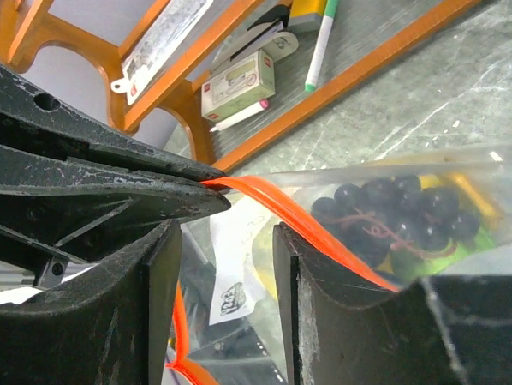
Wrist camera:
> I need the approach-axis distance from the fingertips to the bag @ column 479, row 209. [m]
0.106m
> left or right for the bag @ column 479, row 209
right
